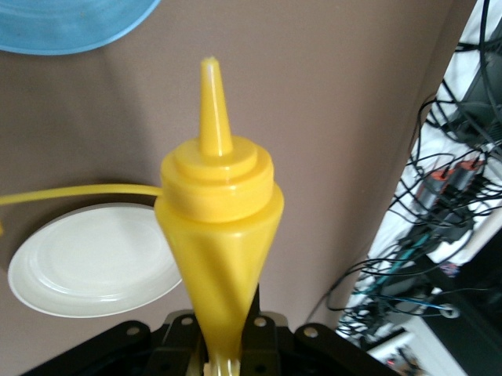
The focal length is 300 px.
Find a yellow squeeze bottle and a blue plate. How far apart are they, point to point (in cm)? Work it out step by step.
Yellow squeeze bottle: at (220, 204), depth: about 8.4 cm
Blue plate: at (35, 27), depth: about 19.4 cm
Gap across the image: about 17.0 cm
Depth gap = 19.4 - 8.4 = 11.0 cm
Distance = sqrt(gap across the image^2 + depth gap^2) = sqrt(17.0^2 + 11.0^2) = 20.2 cm
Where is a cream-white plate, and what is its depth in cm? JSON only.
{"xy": [98, 262], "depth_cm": 36.9}
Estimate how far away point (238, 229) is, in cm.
8.7
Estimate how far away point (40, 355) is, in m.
0.457
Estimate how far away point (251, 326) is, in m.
0.114
